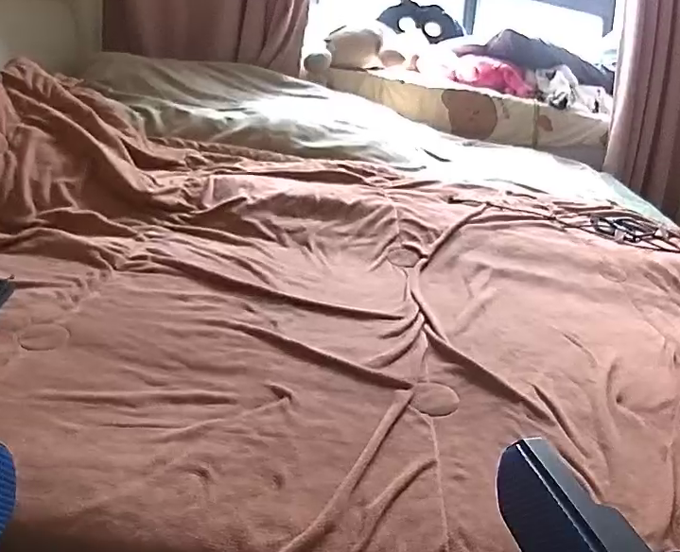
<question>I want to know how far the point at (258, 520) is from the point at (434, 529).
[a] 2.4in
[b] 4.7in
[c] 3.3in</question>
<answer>b</answer>
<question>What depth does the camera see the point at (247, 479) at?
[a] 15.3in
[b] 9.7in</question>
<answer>a</answer>
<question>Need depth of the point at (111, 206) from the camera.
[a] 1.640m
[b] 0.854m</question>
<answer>b</answer>
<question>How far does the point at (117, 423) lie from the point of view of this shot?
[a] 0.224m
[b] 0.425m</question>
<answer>b</answer>
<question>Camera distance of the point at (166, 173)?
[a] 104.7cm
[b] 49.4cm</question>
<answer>a</answer>
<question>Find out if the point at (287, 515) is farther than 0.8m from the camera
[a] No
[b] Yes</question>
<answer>a</answer>
